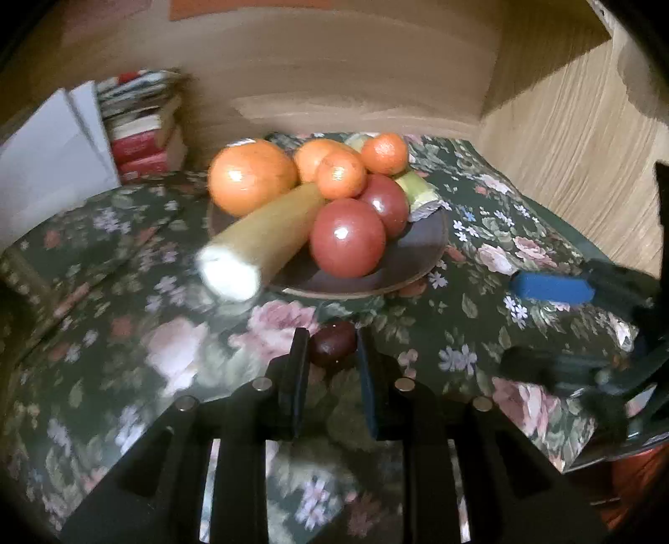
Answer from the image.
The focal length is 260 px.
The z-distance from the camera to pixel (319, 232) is 5.7 inches.
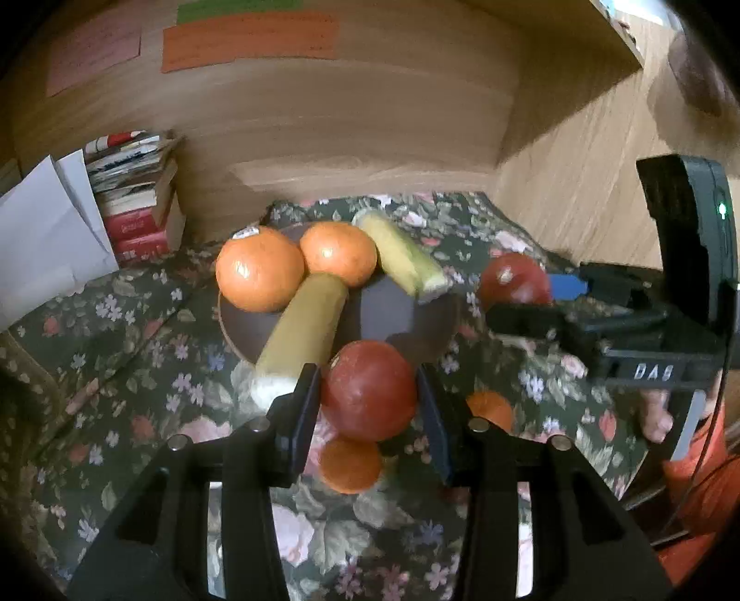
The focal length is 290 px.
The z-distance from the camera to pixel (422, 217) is 15.4 inches.
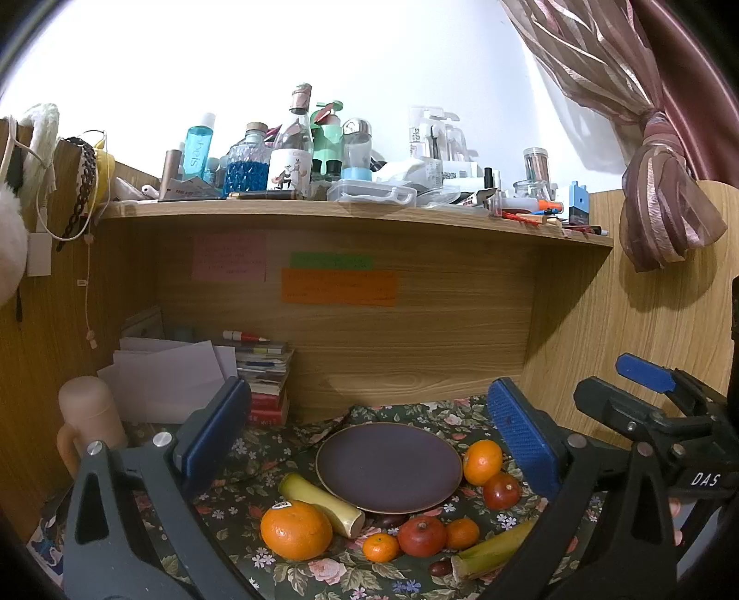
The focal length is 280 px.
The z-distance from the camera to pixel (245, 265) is 18.3 inches.
